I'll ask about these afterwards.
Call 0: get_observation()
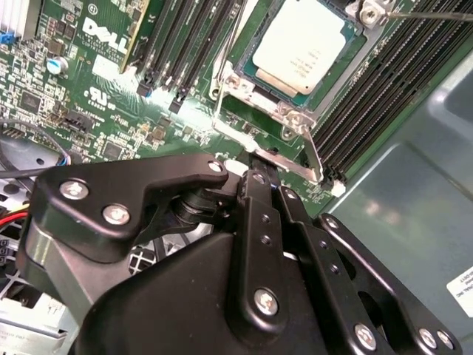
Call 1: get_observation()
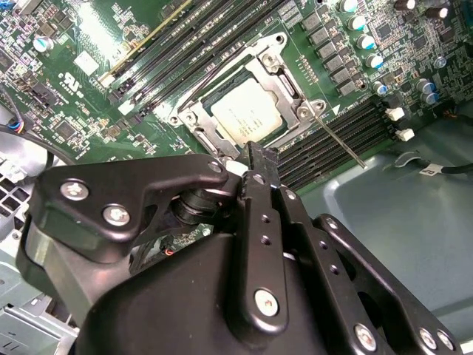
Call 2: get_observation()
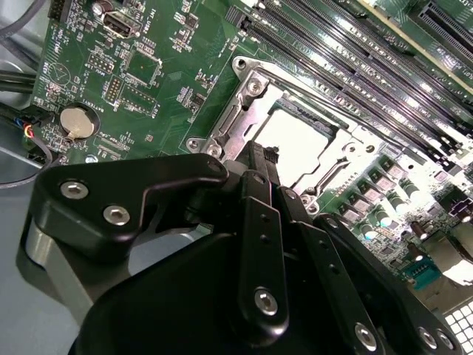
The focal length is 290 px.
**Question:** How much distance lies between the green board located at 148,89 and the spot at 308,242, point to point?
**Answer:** 12.6 centimeters.

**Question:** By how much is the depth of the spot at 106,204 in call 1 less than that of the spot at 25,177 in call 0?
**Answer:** 12.5 centimeters.

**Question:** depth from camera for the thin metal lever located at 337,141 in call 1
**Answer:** 22.6 centimeters.

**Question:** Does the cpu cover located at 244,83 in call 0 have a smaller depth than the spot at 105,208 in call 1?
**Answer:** Nope.

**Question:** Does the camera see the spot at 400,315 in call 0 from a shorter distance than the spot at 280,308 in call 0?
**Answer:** Nope.

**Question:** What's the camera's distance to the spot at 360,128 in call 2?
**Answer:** 17.2 centimeters.

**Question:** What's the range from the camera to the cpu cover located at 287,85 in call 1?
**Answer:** 20.3 centimeters.

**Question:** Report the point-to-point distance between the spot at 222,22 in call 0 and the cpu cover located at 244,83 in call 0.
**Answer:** 3.5 centimeters.

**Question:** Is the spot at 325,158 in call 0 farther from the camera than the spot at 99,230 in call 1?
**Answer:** Yep.

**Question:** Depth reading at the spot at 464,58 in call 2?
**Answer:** 14.8 centimeters.

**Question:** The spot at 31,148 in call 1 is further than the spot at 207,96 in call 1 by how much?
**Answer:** 4.0 centimeters.

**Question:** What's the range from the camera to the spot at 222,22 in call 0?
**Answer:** 16.4 centimeters.

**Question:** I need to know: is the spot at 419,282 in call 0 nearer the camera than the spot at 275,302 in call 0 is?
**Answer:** Nope.

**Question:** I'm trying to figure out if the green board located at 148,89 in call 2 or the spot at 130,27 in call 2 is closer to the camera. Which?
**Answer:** The spot at 130,27 in call 2.

